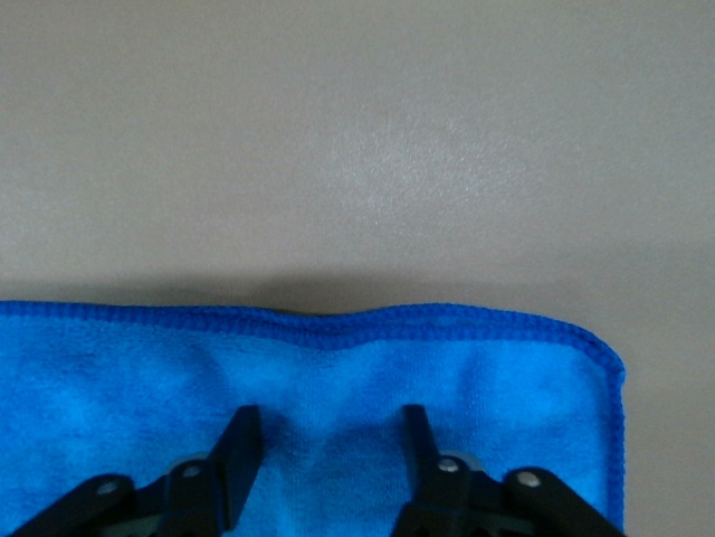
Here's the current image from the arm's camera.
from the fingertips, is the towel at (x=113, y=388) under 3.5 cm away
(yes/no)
no
